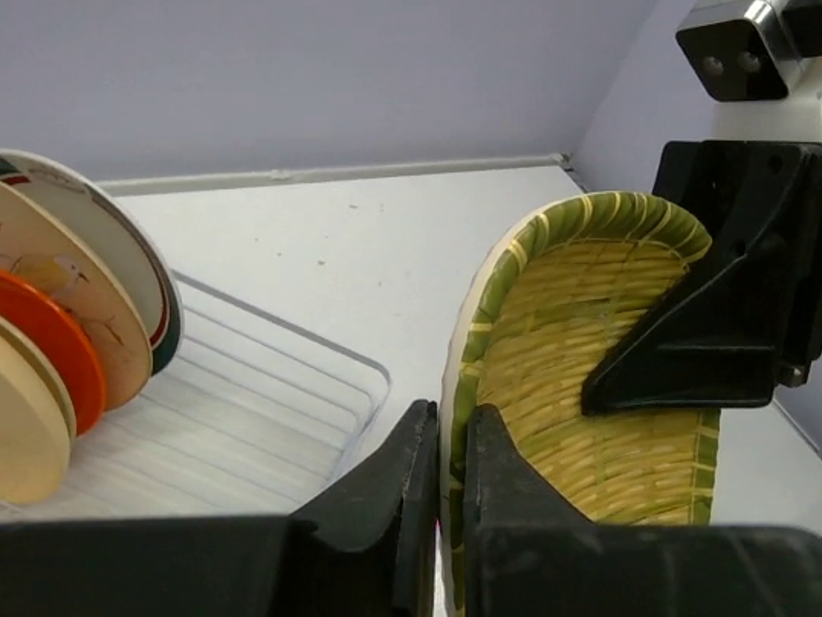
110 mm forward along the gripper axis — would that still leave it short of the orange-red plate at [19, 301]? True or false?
True.
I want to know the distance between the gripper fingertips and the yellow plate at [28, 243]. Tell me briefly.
Close to 412 mm.
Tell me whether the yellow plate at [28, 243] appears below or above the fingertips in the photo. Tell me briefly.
In the photo, the yellow plate at [28, 243] is above the fingertips.
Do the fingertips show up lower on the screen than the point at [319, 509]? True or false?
False.
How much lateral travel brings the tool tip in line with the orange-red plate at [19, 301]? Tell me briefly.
Close to 305 mm to the left.
